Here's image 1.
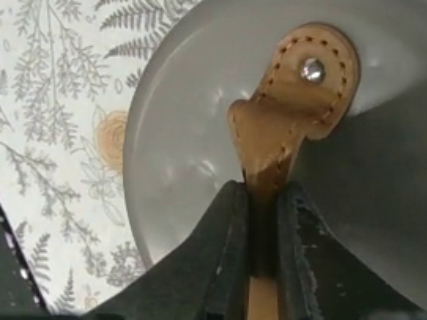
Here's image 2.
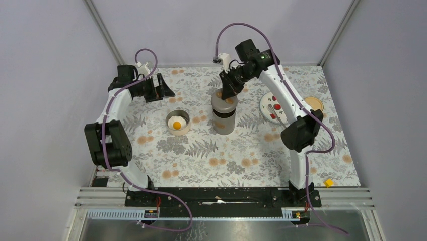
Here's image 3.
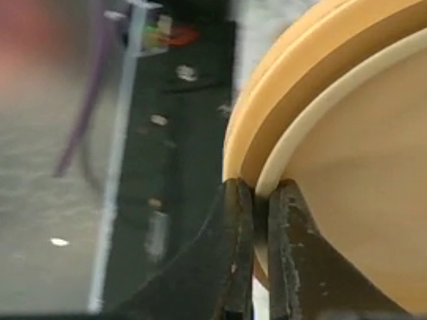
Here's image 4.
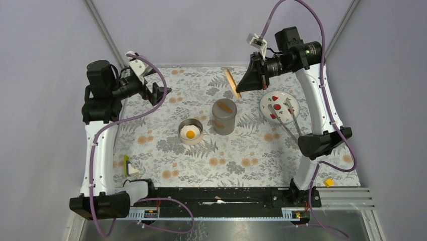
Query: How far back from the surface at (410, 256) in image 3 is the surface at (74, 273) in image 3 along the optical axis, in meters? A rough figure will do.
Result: 0.50 m.
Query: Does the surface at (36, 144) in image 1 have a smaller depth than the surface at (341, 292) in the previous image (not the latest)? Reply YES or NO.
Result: NO.
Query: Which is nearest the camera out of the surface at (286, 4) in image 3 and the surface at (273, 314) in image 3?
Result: The surface at (273, 314) in image 3.
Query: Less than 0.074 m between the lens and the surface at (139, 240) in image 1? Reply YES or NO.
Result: NO.
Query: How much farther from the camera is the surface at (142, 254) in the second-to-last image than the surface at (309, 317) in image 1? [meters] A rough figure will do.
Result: 0.56 m.
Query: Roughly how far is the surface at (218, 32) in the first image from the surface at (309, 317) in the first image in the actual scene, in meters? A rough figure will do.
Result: 0.09 m.
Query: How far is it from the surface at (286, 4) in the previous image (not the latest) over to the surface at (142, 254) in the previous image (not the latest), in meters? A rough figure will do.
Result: 0.28 m.
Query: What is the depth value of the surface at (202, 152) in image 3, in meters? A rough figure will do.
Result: 0.64 m.
